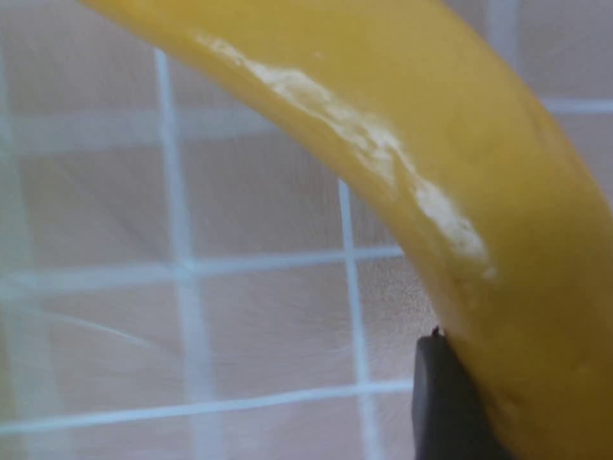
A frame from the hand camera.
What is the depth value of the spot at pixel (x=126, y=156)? 18.4 cm.
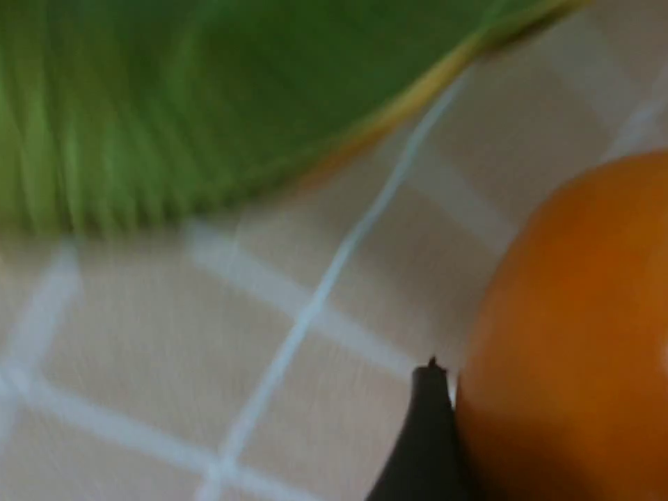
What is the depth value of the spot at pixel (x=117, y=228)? 15.8 cm.
